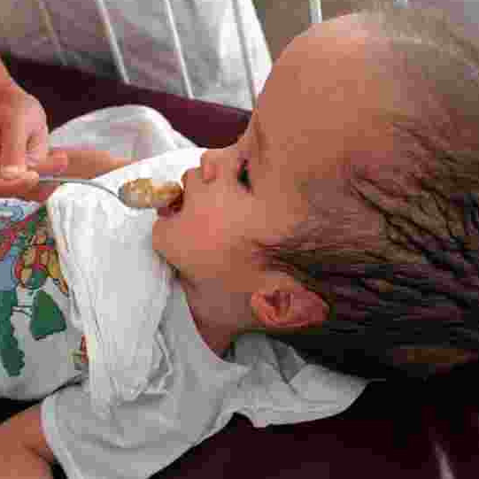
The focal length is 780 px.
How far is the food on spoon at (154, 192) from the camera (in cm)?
74.7
